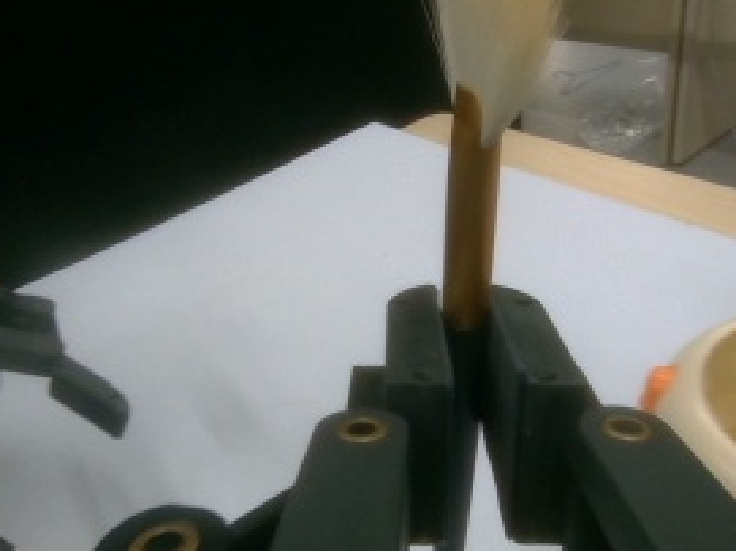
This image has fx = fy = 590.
### Please report the distance between the lens and pixel (x=300, y=66).
95.4 centimetres

### distance from camera to pixel (x=310, y=180)?
60.6 centimetres

### What's the distance to pixel (x=411, y=101) from the camera position?
113.2 centimetres

### what is distance of pixel (x=381, y=541) to the camera
5.1 centimetres

### Do you think pixel (x=44, y=150) or pixel (x=639, y=39) is closer to the camera?
pixel (x=44, y=150)

### What's the distance from my viewpoint to pixel (x=270, y=28)?
90.1 centimetres

### How far are pixel (x=411, y=101) and pixel (x=44, y=150) from each other?
63.8 centimetres

